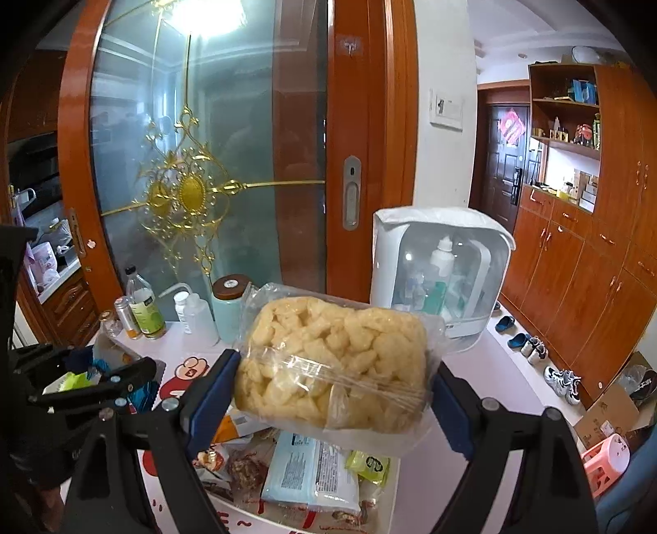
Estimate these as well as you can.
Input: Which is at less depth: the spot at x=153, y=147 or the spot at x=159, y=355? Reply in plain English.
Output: The spot at x=153, y=147, I think.
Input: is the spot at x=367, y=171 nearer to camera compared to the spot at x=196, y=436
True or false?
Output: false
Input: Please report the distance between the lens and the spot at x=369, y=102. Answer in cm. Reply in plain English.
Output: 40 centimeters or so.
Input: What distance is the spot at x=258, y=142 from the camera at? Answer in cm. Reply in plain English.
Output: Its depth is about 45 centimeters.
